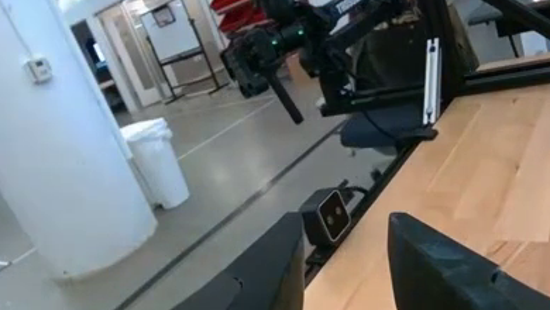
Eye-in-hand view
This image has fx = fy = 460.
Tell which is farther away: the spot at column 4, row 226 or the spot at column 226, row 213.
spot at column 4, row 226
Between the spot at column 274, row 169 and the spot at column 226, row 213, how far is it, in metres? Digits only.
0.56
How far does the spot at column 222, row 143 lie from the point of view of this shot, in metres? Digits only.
4.44
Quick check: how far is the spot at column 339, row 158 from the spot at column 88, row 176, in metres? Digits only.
1.52
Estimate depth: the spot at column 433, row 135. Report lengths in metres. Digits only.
0.63
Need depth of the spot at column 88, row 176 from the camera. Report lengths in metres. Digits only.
2.62
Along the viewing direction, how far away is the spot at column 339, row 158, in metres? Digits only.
3.04
